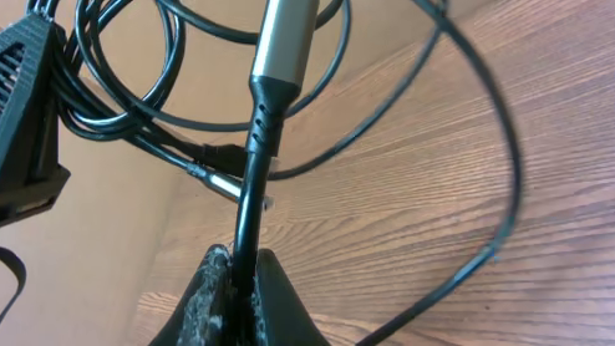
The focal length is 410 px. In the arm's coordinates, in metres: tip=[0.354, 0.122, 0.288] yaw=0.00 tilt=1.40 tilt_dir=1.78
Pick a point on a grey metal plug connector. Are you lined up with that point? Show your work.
Grey metal plug connector: at (286, 16)
Going straight down, the gripper lands: below the image
Gap right in the image ≈ 0.040 m
Gap up in the image ≈ 0.039 m
Image right, in the arm's axes = (cos(yaw), sin(yaw)) = (cos(0.00), sin(0.00)) = (1.000, 0.000)
Image up, in the arm's axes = (-sin(yaw), cos(yaw)) = (0.000, 1.000)
Move = gap right × image right + gap up × image up = 0.040 × (1.000, 0.000) + 0.039 × (0.000, 1.000) = (0.040, 0.039) m
New position = tip + move = (0.354, 0.122) + (0.040, 0.039) = (0.394, 0.161) m
Length of the move = √(0.040² + 0.039²) = 0.056 m
Lined up (within 0.02 m)? 0.056 ≥ 0.02, so no
